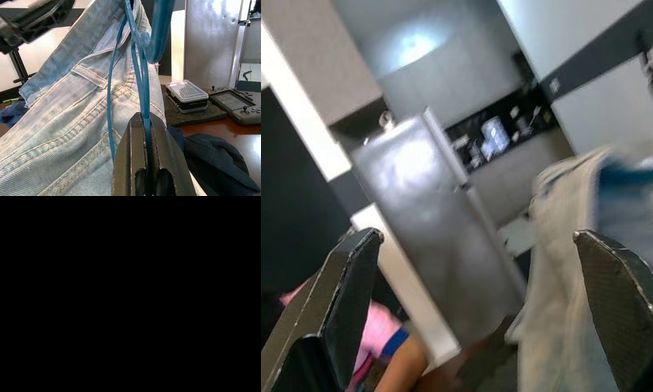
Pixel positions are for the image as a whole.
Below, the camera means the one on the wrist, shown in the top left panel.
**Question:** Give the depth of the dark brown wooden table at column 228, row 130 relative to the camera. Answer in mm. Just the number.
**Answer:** 408

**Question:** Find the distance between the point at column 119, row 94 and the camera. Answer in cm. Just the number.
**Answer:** 14.3

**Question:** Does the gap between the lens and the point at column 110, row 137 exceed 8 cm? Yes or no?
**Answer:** yes

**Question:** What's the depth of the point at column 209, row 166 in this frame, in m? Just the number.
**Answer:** 0.245

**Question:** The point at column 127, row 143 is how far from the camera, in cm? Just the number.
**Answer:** 7.5

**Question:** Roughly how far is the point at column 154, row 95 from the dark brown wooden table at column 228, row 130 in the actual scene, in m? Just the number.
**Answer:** 0.356

